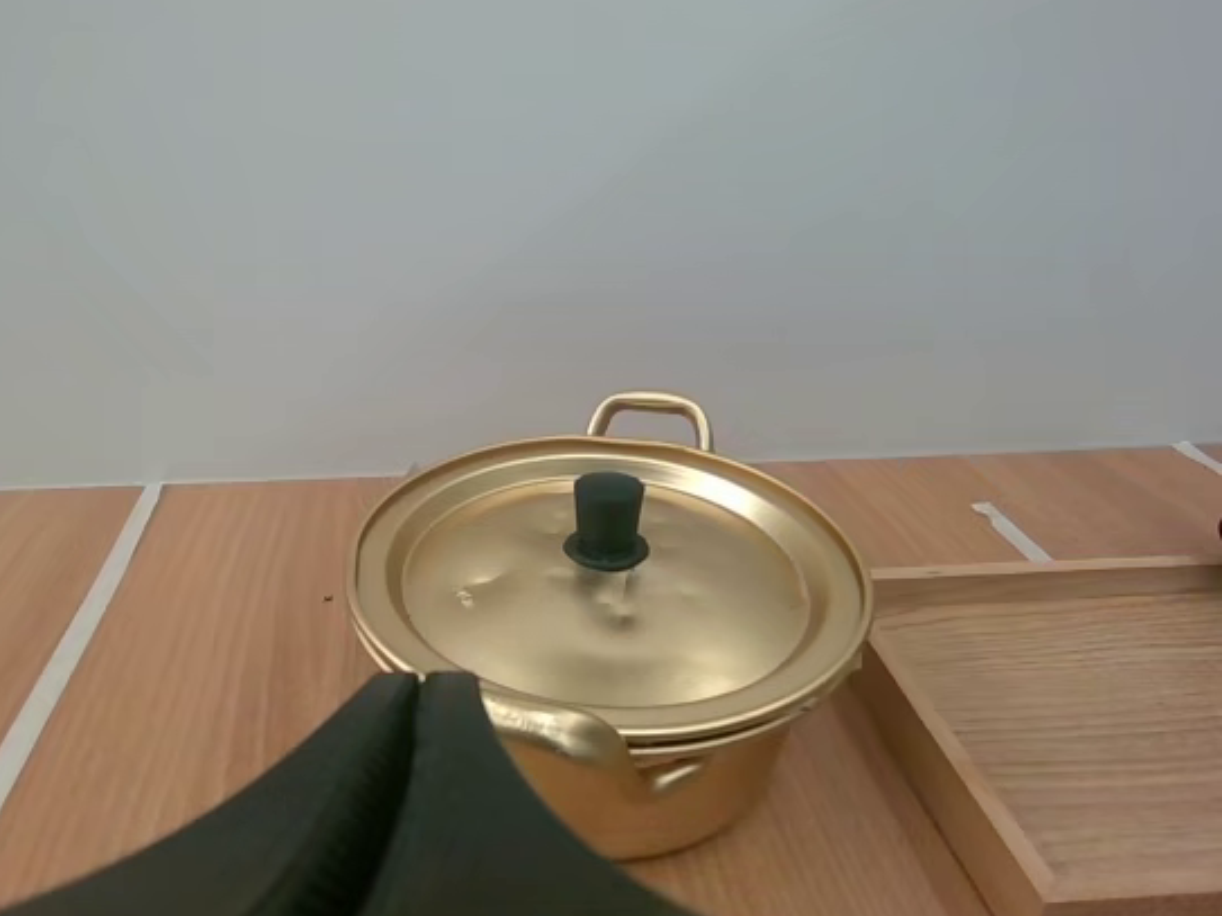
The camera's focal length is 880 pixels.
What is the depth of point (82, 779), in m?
0.300
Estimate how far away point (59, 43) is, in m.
0.373
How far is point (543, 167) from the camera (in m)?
0.419
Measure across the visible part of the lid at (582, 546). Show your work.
True size ≈ 16.4 cm
Edge pixels: (399, 487), (863, 638)
Size in the image = √((863 − 399)² + (638 − 487)²) = 488 px
